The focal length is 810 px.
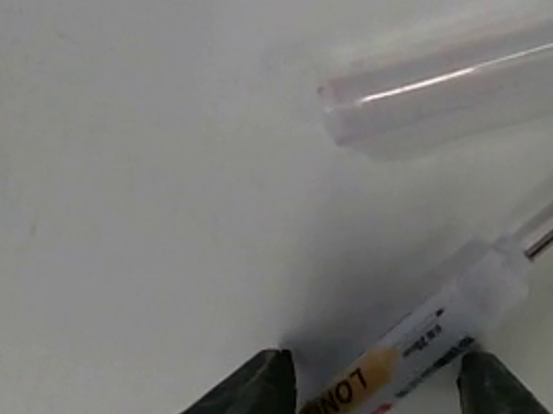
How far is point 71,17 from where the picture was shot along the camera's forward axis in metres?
0.13

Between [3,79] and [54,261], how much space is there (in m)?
0.03

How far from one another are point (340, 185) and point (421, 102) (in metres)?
0.02

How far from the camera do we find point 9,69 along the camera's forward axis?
14.1cm

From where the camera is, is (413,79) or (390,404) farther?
(390,404)

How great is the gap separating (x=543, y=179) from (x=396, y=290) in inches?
1.28

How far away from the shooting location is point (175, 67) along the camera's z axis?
5.23 inches

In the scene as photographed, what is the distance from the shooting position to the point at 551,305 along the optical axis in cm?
13.3

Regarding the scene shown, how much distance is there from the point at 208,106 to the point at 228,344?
4.6 centimetres

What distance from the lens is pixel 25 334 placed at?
165mm

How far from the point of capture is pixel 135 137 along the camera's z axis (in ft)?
0.46

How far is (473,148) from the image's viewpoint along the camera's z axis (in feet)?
0.41

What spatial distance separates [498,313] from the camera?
13.3 centimetres

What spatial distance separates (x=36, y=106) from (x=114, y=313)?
0.132ft

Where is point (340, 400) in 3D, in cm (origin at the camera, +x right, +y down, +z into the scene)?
(1.2, 3.6, 14.9)

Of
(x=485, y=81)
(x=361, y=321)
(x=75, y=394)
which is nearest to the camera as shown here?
(x=485, y=81)

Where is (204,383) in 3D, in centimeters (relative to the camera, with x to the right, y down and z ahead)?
(-1.4, 3.5, 15.9)

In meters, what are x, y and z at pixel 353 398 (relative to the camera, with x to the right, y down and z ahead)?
(0.014, 0.035, 0.147)

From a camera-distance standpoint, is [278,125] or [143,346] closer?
[278,125]

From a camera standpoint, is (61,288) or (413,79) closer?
(413,79)

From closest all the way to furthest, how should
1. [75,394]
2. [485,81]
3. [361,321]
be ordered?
1. [485,81]
2. [361,321]
3. [75,394]

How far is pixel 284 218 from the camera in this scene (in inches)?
5.48

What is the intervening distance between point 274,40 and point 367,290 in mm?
45
